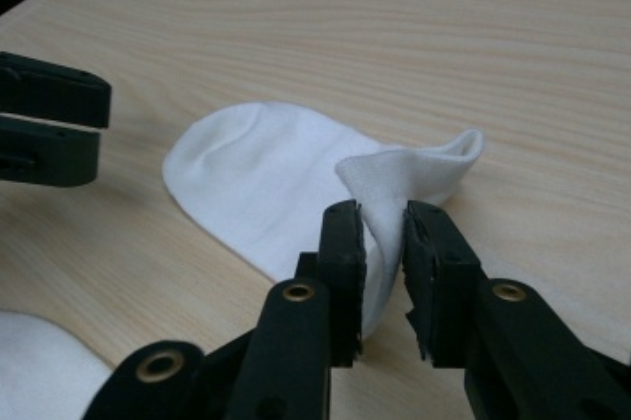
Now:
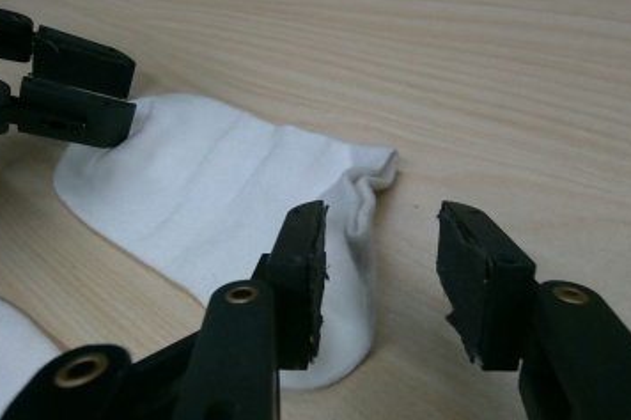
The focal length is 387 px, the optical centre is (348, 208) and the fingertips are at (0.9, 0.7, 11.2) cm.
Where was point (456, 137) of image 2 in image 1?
[483, 162]
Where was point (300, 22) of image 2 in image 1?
[324, 55]
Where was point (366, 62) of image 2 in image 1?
[391, 93]
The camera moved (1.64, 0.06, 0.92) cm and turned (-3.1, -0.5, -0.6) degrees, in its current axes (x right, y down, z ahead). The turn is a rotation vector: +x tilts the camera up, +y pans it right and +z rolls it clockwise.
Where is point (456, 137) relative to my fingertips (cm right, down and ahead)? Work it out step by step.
In image 1: (483, 162)
Lens distortion: small
With the camera's turn undone = (483, 162) rotated by (3.1, 0.5, 0.6) degrees = (488, 142)
Shift in x = 488 − 456 = 32 px
Pixels from centre = 488 − 348 = 140 px
Depth = (focal length × move right − pixels from centre × move ahead) / shift = (387 × 1.64 − 140 × 0.92) / 32 = (634.68 − 128.8) / 32 = 505.88 / 32 = 15.8 cm
Right of the camera = (x − centre x) × depth / focal length = (456 − 348) × 15.8 / 387 = 4.4 cm
Down from the camera = (y − centre y) × depth / focal length = (137 − 208) × 15.8 / 387 = -2.9 cm
Offset = (right, down, depth) − fingertips = (4.4, -2.9, 15.8) − (0.9, 0.7, 11.2) = (3.5, -3.6, 4.6) cm
Is that point where the fingertips would close? no
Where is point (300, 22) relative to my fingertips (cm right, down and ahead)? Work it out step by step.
In image 1: (324, 55)
Lens distortion: small
With the camera's turn undone = (324, 55) rotated by (3.1, 0.5, 0.6) degrees = (329, 30)
Shift in x = 329 − 300 = 29 px
Pixels from centre = 329 − 348 = -19 px
Depth = (focal length × move right − pixels from centre × move ahead) / shift = (387 × 1.64 − (-19) × 0.92) / 29 = (634.68 − (-17.48)) / 29 = 652.16 / 29 = 22.5 cm
Right of the camera = (x − centre x) × depth / focal length = (300 − 348) × 22.5 / 387 = -2.8 cm
Down from the camera = (y − centre y) × depth / focal length = (22 − 208) × 22.5 / 387 = -10.8 cm
Offset = (right, down, depth) − fingertips = (-2.8, -10.8, 22.5) − (0.9, 0.7, 11.2) = (-3.7, -11.5, 11.3) cm
Is that point where the fingertips would close? no
